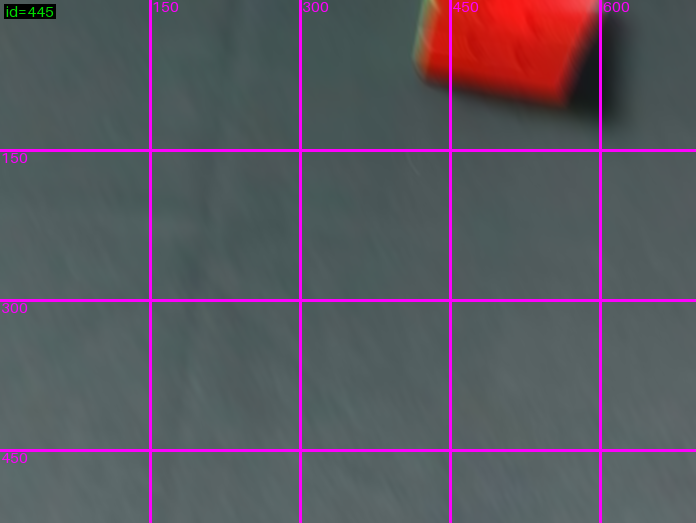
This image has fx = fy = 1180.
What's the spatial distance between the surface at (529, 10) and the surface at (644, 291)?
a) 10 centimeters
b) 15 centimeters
a)
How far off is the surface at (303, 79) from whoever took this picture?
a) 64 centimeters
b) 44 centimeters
b)
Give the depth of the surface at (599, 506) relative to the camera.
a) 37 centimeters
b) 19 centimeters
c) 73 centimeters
a)
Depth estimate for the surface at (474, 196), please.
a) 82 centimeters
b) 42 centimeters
b)
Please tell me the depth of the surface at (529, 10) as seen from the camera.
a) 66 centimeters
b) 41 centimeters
b)
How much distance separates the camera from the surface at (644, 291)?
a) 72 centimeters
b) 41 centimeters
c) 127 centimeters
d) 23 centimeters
b)
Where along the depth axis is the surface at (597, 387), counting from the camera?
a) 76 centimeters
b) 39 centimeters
b)
